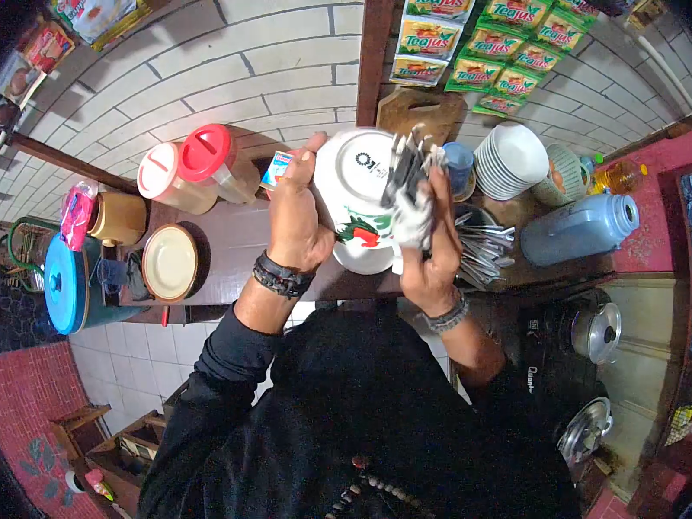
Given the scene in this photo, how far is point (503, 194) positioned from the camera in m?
0.555

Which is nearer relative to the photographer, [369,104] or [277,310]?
[277,310]

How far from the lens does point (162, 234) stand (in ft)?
2.029

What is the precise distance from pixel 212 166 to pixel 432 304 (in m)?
0.460

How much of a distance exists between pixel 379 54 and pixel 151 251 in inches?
28.78

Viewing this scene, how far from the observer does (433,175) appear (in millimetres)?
261

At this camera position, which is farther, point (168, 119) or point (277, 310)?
point (168, 119)

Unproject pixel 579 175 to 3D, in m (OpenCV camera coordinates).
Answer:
(0.702, -0.267, 0.543)

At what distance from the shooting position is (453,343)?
13.45 inches

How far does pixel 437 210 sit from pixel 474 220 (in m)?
0.372

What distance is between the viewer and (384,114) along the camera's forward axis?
43.1 cm

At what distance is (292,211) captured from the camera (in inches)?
9.95

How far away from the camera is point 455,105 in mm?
419

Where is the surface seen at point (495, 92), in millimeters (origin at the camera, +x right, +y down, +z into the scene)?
(231, -269, 310)

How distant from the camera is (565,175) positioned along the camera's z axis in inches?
23.01

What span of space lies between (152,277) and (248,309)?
551 millimetres

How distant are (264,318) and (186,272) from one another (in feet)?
1.548

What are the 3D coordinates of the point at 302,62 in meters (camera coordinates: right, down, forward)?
(-0.070, -0.305, 0.325)

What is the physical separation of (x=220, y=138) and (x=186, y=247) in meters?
0.330

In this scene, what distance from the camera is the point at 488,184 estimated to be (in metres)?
0.559
